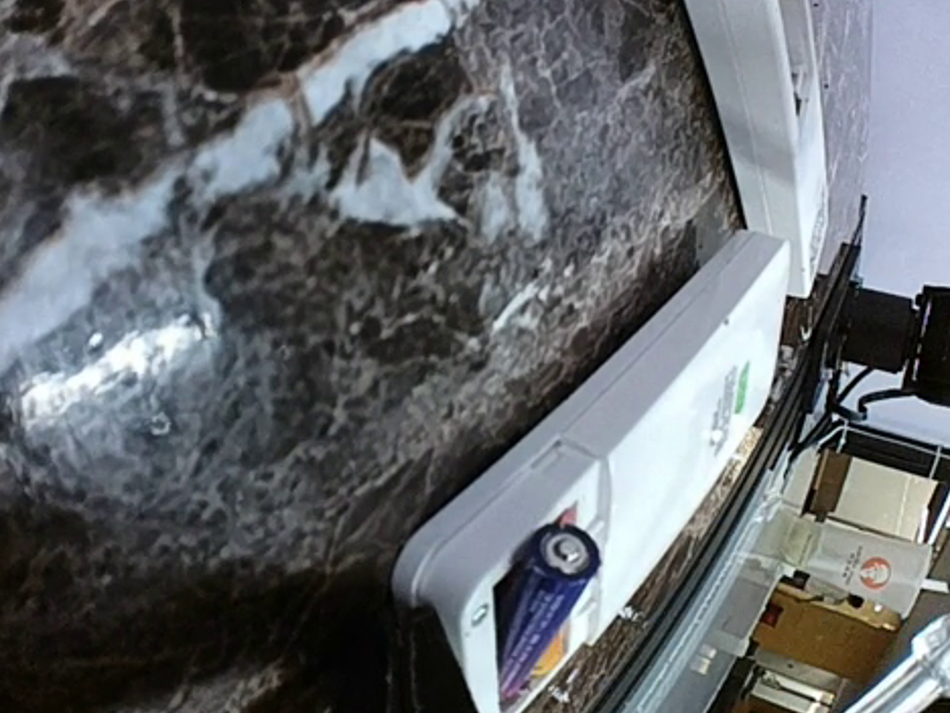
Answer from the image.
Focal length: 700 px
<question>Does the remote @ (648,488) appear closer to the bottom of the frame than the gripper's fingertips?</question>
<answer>no</answer>
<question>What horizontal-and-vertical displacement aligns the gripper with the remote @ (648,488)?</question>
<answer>4.7 cm to the right and 0.0 cm up</answer>
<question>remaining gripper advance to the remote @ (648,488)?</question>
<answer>3.1 cm</answer>
